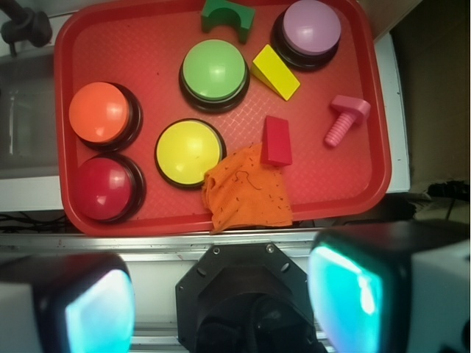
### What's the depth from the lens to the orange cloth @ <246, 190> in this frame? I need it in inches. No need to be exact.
11 in

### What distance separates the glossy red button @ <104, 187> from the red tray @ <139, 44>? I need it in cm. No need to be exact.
19 cm

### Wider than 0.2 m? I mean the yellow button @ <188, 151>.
no

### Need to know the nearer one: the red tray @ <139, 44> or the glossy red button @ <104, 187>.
the glossy red button

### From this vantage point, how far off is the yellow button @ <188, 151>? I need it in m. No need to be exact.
0.27 m

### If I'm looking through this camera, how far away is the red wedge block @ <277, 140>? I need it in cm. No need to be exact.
28 cm

